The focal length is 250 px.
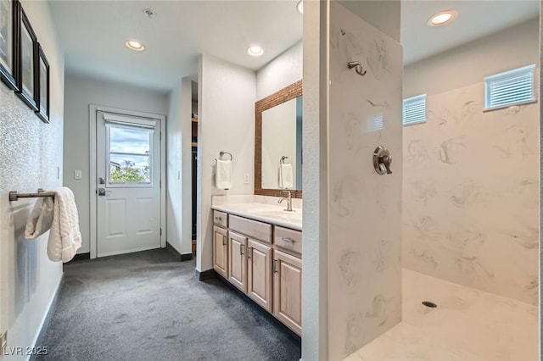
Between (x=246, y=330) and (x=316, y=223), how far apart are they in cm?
110

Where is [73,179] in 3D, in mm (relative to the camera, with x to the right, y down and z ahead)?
(-2650, -17, 3334)

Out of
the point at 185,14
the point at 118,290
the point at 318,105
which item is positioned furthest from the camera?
the point at 118,290

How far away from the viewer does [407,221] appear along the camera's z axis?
283 cm

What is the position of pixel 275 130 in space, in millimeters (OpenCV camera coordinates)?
(43, -555, 2787)

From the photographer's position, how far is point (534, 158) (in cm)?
202

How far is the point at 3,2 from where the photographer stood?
1.03 metres

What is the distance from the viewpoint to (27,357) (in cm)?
137

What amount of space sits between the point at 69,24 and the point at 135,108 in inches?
63.9

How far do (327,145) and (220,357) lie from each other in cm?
143

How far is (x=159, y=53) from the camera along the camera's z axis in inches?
105

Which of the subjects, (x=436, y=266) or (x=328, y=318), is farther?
(x=436, y=266)

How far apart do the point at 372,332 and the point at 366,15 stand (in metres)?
1.89

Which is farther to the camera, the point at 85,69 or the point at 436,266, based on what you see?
the point at 85,69

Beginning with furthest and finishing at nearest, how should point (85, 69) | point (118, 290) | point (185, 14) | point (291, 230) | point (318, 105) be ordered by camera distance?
point (85, 69), point (118, 290), point (185, 14), point (291, 230), point (318, 105)

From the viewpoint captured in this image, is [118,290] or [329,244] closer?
[329,244]

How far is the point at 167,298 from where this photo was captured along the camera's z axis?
7.50 ft

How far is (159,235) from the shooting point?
3.95 metres

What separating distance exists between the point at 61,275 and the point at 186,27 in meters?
2.76

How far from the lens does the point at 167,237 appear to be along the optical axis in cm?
396

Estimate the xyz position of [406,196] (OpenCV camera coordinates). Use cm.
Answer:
(154, 18, 283)

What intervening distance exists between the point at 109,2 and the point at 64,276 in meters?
2.75

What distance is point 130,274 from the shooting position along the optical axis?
9.38 ft
